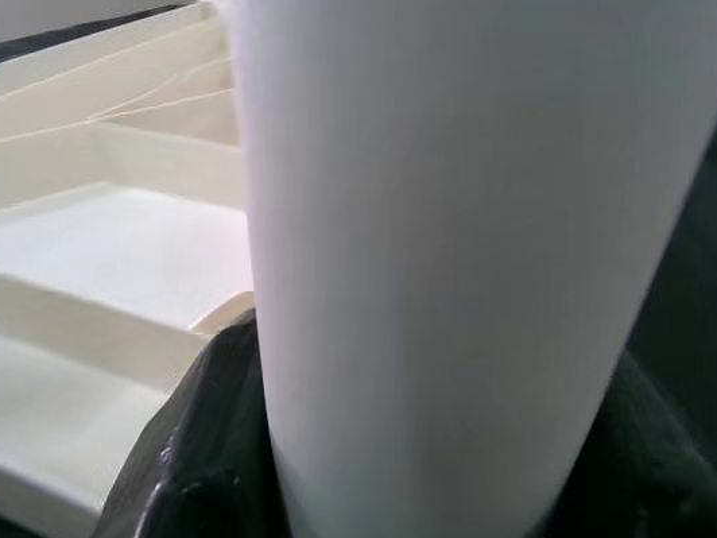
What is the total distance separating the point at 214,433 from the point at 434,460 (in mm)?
23

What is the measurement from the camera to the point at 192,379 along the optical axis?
0.064m

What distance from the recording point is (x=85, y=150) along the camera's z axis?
27.1cm

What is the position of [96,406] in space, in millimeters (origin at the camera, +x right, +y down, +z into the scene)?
(-77, 40, 158)

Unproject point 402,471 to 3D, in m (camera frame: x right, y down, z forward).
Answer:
(0.004, 0.020, 0.053)

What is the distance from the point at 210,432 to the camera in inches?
2.26

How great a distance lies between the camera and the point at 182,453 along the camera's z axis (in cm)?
5.6

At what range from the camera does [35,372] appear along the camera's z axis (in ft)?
0.547

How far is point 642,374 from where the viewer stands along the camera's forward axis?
2.48 inches

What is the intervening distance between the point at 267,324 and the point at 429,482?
22mm

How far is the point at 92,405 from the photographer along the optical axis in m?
0.158

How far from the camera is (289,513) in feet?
0.204

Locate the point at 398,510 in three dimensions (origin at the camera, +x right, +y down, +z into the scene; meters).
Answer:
(0.004, 0.024, 0.055)

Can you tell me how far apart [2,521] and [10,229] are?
5.83 inches

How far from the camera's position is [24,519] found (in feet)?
0.407

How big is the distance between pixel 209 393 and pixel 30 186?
245 millimetres
